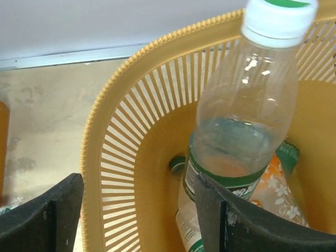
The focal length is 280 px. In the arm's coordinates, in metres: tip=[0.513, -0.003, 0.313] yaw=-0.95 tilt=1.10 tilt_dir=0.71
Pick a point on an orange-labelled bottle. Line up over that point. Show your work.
Orange-labelled bottle: at (273, 188)
Spot straight below the gripper: (175, 196)
Gap right in the image ≈ 0.111 m
Gap up in the image ≈ 0.003 m
Image right, in the arm's axes = (cos(yaw), sin(yaw)) = (cos(-0.95), sin(-0.95)) = (0.582, -0.813)
Image up, in the arm's axes = (-sin(yaw), cos(yaw)) = (0.813, 0.582)
Move = gap right × image right + gap up × image up = 0.111 × (0.582, -0.813) + 0.003 × (0.813, 0.582) = (0.067, -0.088) m
New position = tip + move = (0.513, -0.003) + (0.067, -0.088) = (0.580, -0.091) m
Distance to move = √(0.067² + (-0.088)²) = 0.111 m
Already lined up (within 0.02 m)? 0.111 ≥ 0.02, so no
